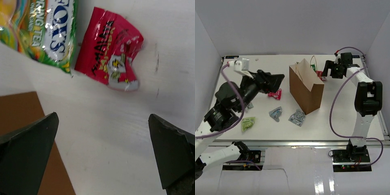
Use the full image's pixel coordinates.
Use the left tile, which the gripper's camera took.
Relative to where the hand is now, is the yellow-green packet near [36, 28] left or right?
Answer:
left
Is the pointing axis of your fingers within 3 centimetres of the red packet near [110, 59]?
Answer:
yes
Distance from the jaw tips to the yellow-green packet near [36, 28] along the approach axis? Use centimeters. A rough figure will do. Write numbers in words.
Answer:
twelve centimetres
